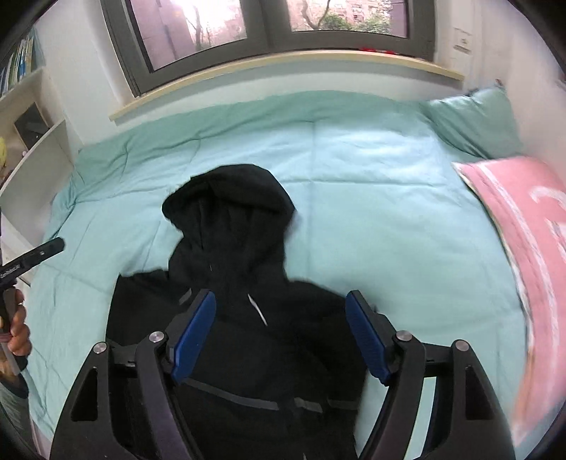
how far between the teal bed at pixel (389,212) and the black jacket at pixel (247,335)
Use centimeters. Format: JSON
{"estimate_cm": 30.5}

what depth is the teal bed at pixel (389,212) at
Use centimeters. Format: JSON
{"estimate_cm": 35.0}

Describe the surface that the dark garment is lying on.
It is lying on a bed covered with a pale teal sheet.

In this picture, how far from the camera is the black jacket at pixel (247,335) (centimeters)? Format: JSON
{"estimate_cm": 26.9}

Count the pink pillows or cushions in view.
There is one pink pillow or cushion, at the right side.

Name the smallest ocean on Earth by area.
The Arctic Ocean

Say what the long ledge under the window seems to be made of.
It seems to be made of light-coloured wood, at least along its edge.

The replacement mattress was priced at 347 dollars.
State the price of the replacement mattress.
347 dollars

